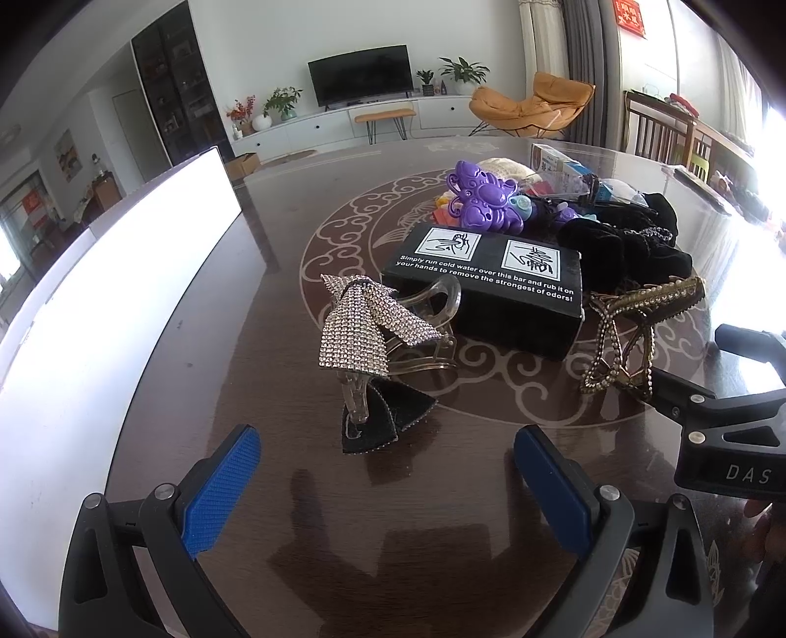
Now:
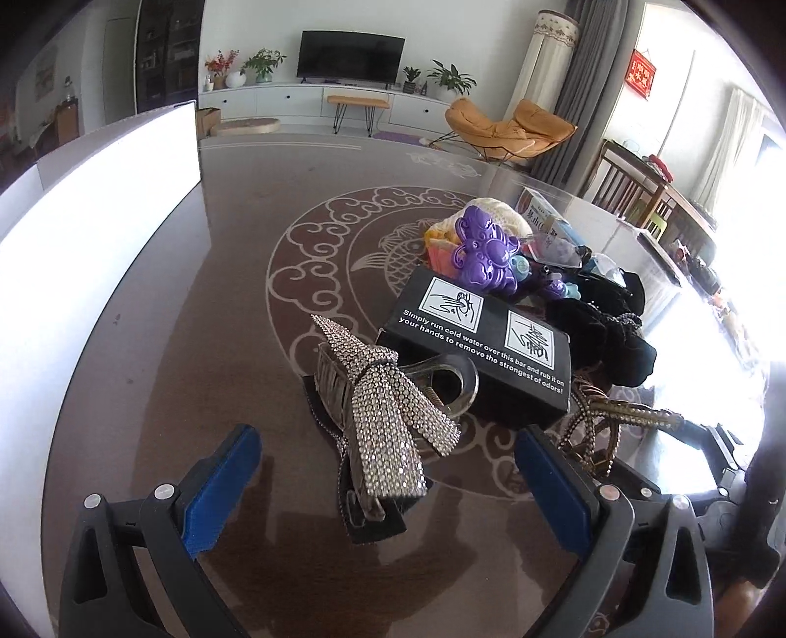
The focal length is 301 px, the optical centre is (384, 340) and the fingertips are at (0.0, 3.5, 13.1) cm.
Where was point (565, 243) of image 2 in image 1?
[577, 180]
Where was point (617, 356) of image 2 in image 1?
[647, 269]
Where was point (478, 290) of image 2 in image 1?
[479, 230]
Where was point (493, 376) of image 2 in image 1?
[488, 292]
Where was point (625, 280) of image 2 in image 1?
[647, 201]
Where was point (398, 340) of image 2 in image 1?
[399, 280]
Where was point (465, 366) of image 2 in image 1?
[450, 283]
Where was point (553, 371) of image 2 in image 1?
[559, 282]
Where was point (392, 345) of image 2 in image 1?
[393, 285]
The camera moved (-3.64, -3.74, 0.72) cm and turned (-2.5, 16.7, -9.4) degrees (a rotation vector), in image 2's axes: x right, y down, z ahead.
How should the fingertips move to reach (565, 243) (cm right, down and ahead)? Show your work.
In image 1: (577, 180)
Lens distortion: too large to triangulate
Depth ≈ 20.6 cm
Right of the camera ≈ 14.8 cm
Down from the camera ≈ -7.9 cm
Offset = (right, down, depth) − fingertips = (14.8, -7.9, 20.6) − (0.0, 3.5, 13.1) = (14.8, -11.4, 7.5) cm
Between the fingers? no
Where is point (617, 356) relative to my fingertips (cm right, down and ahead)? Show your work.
In image 1: (647, 269)
Lens distortion: too large to triangulate
Depth ≈ 16.4 cm
Right of the camera ≈ 16.3 cm
Down from the camera ≈ 1.1 cm
Offset = (right, down, depth) − fingertips = (16.3, 1.1, 16.4) − (0.0, 3.5, 13.1) = (16.3, -2.4, 3.3) cm
Between the fingers? no
